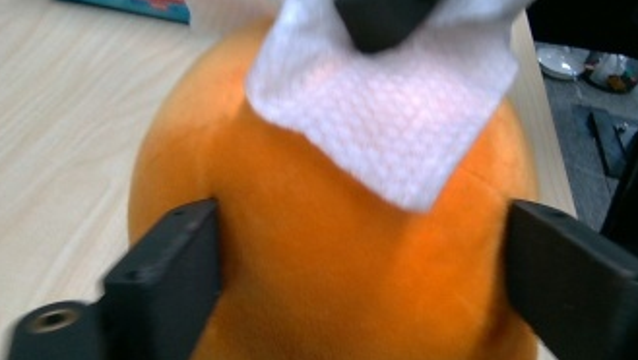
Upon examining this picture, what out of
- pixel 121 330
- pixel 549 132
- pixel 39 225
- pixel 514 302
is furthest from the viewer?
pixel 549 132

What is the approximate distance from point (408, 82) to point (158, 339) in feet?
0.250

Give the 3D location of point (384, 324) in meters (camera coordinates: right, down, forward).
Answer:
(0.013, 0.029, 0.083)

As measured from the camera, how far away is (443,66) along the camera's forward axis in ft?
0.350

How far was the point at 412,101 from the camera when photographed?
97 millimetres

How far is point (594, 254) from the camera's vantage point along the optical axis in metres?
0.068

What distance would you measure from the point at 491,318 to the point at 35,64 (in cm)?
29.8

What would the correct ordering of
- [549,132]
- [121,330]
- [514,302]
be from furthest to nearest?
[549,132]
[514,302]
[121,330]

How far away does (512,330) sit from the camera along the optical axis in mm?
91

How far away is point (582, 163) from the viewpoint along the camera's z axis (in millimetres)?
1195

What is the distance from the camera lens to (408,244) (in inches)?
3.25

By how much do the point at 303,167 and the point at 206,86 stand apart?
0.093 feet

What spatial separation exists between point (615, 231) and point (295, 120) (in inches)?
18.93

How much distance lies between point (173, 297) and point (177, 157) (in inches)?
1.47

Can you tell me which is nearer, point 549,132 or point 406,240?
point 406,240

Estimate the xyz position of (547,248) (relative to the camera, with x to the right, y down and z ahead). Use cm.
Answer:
(4.3, 1.3, 7.8)

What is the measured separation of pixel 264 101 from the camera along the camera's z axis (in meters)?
0.097

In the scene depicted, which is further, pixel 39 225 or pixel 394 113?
pixel 39 225

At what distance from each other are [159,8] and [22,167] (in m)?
0.151

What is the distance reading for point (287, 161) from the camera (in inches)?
3.85

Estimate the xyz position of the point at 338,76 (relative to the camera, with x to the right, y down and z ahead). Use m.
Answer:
(0.005, -0.024, 0.100)

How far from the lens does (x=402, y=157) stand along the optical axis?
92 millimetres

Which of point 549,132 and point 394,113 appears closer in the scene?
point 394,113
